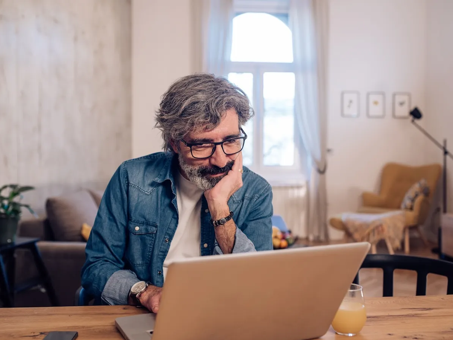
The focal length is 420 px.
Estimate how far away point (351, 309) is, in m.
0.819
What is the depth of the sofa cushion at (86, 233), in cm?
255.5
